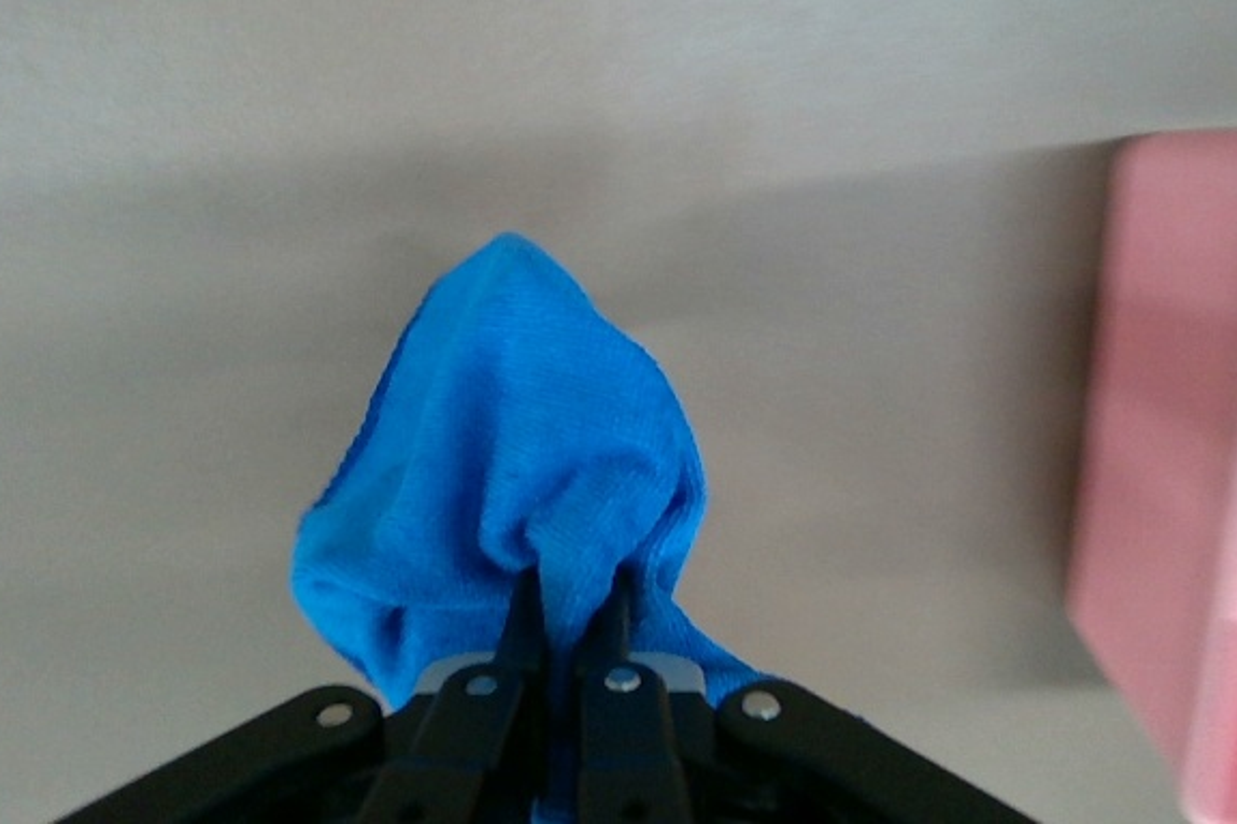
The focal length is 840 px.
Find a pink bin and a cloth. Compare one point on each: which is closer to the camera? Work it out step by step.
Pink bin: at (1188, 597), depth ≈ 27.3 cm
Cloth: at (523, 442), depth ≈ 13.6 cm
Compare the depths: 13.6 < 27.3
Closer: cloth
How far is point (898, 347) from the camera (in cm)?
33.5
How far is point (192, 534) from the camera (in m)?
0.359
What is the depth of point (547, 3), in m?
0.301
